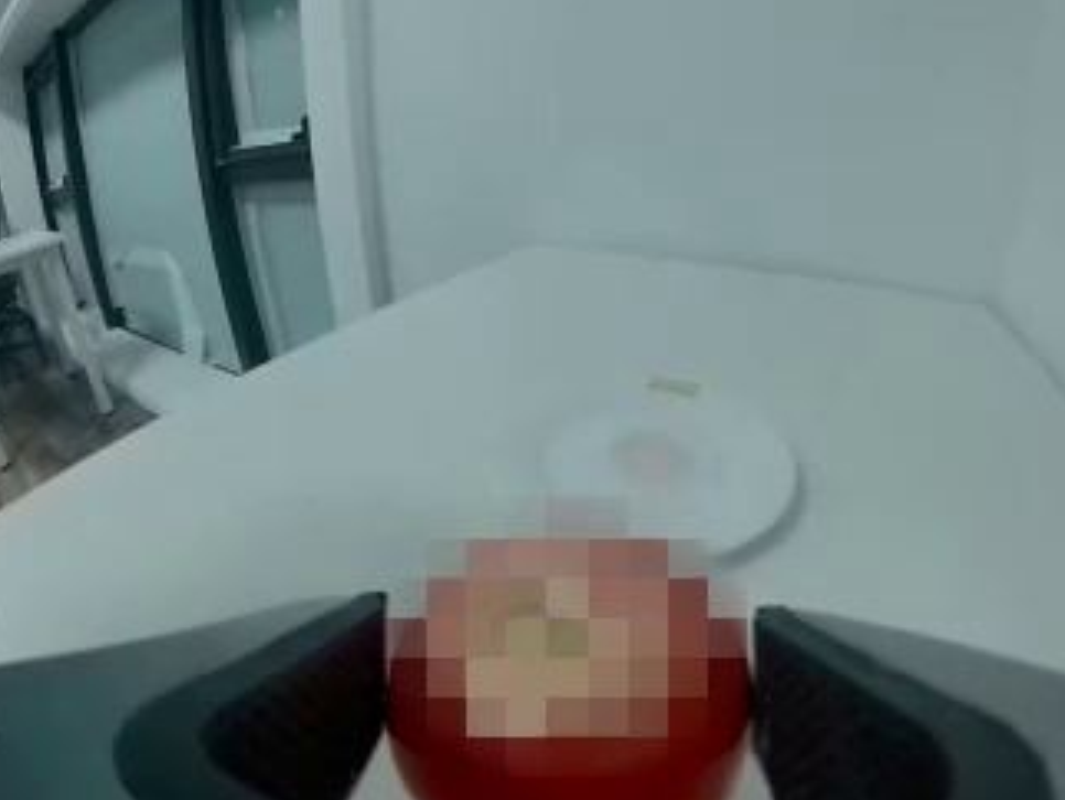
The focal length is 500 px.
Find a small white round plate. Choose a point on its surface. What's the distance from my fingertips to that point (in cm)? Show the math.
Where the fingertips would meet: pixel (534, 589), depth ~ 10.7 cm
Small white round plate: pixel (706, 471), depth ~ 23.6 cm
Ahead = object depth - fingertip depth = 23.6 - 10.7 = 12.9 cm
Right of the fingertips ~ 7.6 cm
Down from the fingertips ~ 0.4 cm
Total distance = sqrt(ahead**2 + right**2 + down**2) = sqrt(12.9**2 + 7.6**2 + 0.4**2) = 15.0 cm
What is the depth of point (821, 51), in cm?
45.9
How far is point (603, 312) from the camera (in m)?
0.441
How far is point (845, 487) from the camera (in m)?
0.224
